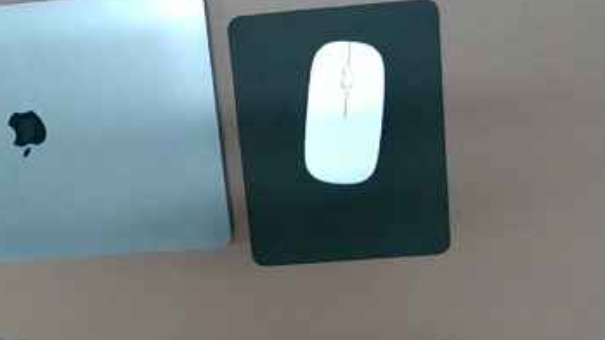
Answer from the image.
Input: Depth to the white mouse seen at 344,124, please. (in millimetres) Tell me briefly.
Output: 523 millimeters.
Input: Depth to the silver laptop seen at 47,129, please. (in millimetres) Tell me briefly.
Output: 544 millimeters.
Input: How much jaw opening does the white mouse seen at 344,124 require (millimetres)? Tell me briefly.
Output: Something like 58 millimeters.
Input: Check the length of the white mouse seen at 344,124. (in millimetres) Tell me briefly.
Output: I'd guess 112 millimeters.
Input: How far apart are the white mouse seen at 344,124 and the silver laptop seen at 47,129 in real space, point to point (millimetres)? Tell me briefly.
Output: 239 millimeters
